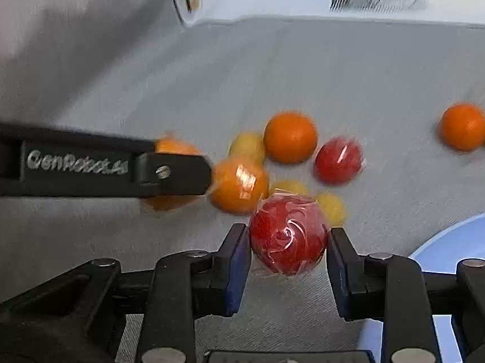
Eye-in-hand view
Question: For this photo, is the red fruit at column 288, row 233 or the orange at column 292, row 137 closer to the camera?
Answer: The red fruit.

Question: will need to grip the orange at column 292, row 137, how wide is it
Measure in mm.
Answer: 38 mm.

